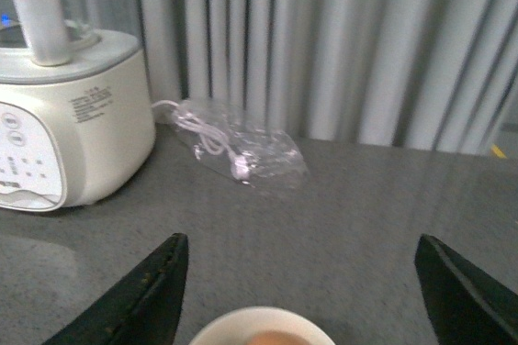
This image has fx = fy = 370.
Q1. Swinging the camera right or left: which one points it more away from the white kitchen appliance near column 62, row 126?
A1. right

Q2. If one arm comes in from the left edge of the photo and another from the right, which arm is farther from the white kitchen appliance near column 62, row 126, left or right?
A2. right

